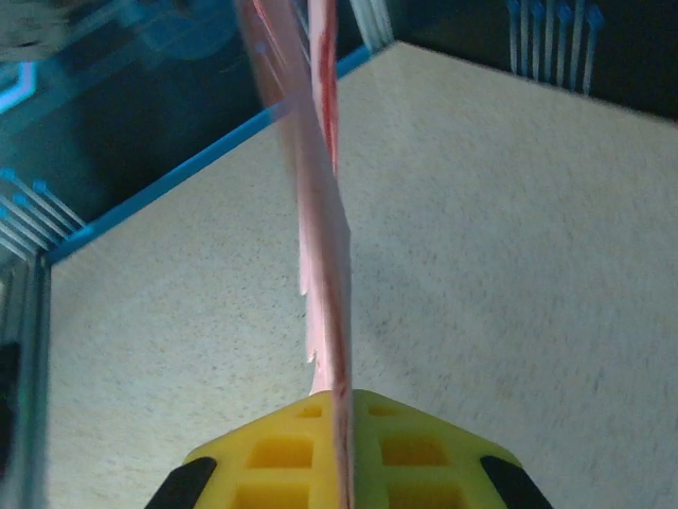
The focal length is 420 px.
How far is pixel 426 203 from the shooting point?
45.8 cm

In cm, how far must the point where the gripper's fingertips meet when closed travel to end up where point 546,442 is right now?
24.6

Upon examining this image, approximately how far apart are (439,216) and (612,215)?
157mm

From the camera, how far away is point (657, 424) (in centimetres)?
26.2

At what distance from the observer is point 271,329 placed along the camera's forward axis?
1.384 feet

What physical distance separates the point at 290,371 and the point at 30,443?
1.000ft

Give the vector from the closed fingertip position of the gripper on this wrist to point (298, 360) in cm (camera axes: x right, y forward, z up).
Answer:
(-4.1, 29.5, -6.0)

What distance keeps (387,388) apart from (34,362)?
0.460m

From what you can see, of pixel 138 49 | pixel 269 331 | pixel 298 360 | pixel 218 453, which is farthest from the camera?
pixel 138 49

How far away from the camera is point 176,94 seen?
685 millimetres

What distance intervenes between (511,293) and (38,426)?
51.1 centimetres

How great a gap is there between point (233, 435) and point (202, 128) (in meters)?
0.748

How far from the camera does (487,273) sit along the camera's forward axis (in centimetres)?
37.5

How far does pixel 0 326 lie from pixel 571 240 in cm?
75.0

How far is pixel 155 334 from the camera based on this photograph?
479 millimetres

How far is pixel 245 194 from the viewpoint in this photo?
59.7 centimetres

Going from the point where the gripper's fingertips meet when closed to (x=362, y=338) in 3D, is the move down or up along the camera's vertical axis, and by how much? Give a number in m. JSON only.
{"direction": "down", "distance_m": 0.038}

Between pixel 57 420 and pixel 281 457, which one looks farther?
pixel 57 420

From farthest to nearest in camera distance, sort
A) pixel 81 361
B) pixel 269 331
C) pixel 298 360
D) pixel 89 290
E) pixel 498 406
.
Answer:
pixel 89 290 → pixel 81 361 → pixel 269 331 → pixel 298 360 → pixel 498 406

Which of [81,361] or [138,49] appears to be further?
[138,49]

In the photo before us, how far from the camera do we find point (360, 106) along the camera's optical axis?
2.098 ft

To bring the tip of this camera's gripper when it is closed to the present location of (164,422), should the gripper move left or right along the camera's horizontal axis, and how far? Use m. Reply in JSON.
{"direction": "left", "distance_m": 0.170}

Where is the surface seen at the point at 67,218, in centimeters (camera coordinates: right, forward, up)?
(-47.2, 71.0, 6.9)

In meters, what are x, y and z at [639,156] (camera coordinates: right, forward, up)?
(0.289, 0.397, 0.099)

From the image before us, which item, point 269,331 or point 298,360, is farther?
point 269,331

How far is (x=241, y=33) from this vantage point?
681 millimetres

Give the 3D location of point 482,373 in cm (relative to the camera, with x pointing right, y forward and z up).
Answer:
(11.0, 32.0, -8.9)
